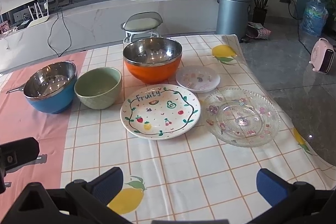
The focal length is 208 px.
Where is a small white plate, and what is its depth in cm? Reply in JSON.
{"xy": [198, 78], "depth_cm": 46.4}
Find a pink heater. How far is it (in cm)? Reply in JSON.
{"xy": [321, 59], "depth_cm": 122.5}
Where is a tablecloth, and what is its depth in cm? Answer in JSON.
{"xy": [194, 166], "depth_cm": 30.9}
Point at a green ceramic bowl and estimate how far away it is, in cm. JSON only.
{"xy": [98, 87], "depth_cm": 40.1}
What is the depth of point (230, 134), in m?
0.35
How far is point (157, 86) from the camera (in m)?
0.42
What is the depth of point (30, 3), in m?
1.15
